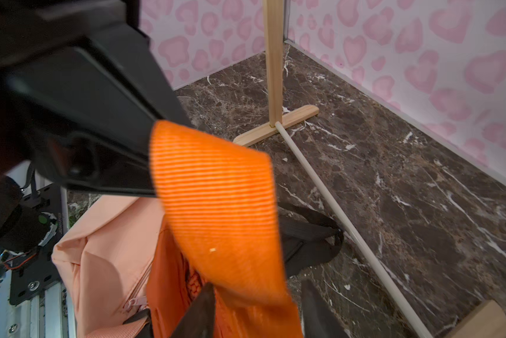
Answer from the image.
Operator: Need the vertical delta between the gripper's pointing axis and the orange strap at x=213, y=177 in tool coordinates.
Robot: 5.7 centimeters up
Operator: How big is the sideways gap from the hand to the orange strap at x=213, y=177, and which way?
Robot: 1.9 centimeters to the left
Operator: How far does the orange strap at x=213, y=177 lie from the point of view of this shot?
Robot: approx. 6.2 centimeters
